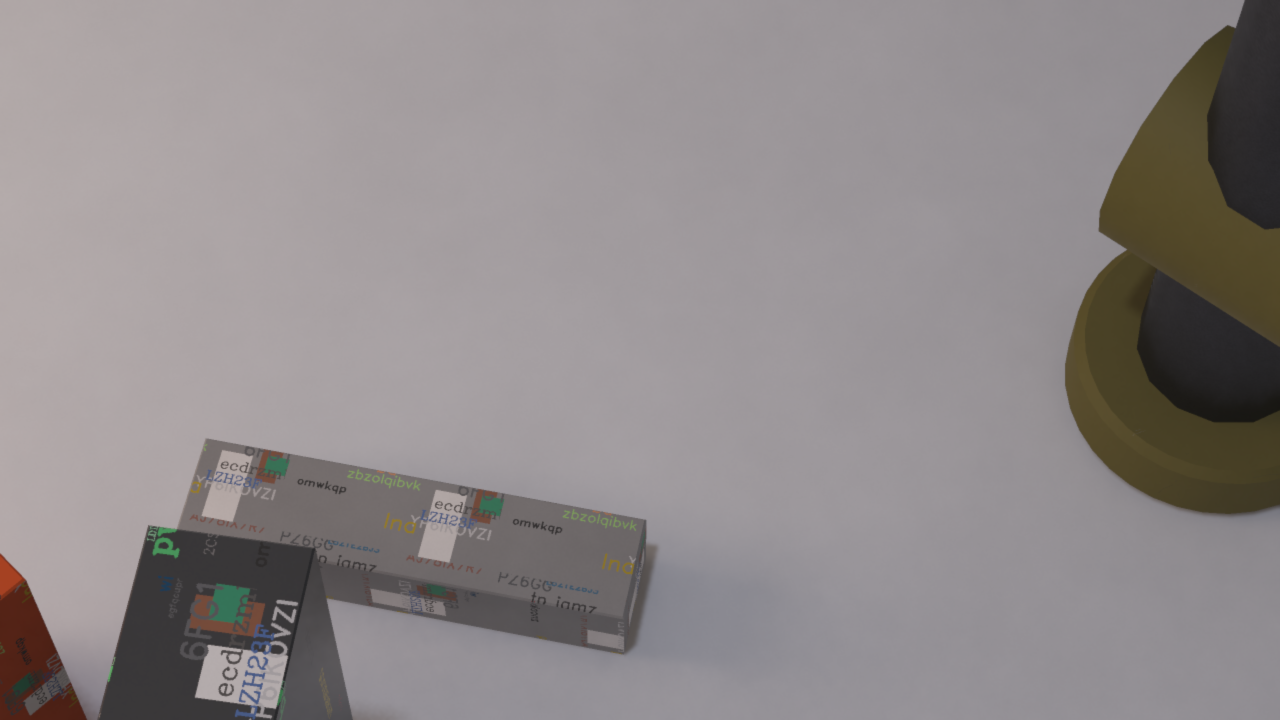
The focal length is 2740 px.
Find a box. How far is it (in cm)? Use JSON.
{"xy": [431, 543], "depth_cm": 109.4}
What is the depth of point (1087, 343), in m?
1.144
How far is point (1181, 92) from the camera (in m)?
1.015
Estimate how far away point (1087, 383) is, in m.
1.137
